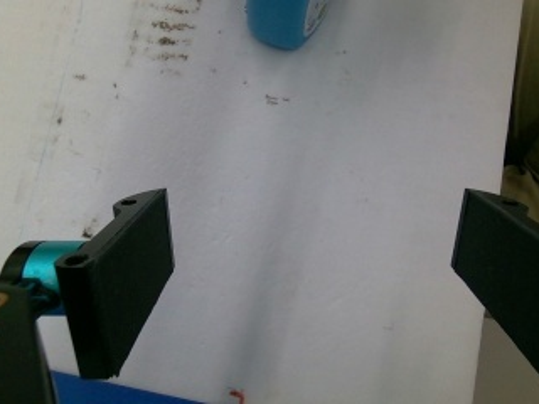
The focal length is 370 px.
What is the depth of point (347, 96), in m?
0.247
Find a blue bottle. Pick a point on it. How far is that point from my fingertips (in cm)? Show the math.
Where the fingertips would meet: pixel (312, 226), depth: about 11.4 cm
Blue bottle: pixel (285, 21), depth: about 21.4 cm
Forward = object depth - fingertip depth = 21.4 - 11.4 = 10.0 cm
Right of the fingertips: about -0.7 cm
Down from the fingertips: about -11.4 cm
Straight-line distance = sqrt(forward^2 + right^2 + down^2) = sqrt(10.0^2 + (-0.7)^2 + (-11.4)^2) = 15.2 cm
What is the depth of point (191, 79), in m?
0.242
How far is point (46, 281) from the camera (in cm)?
7.2
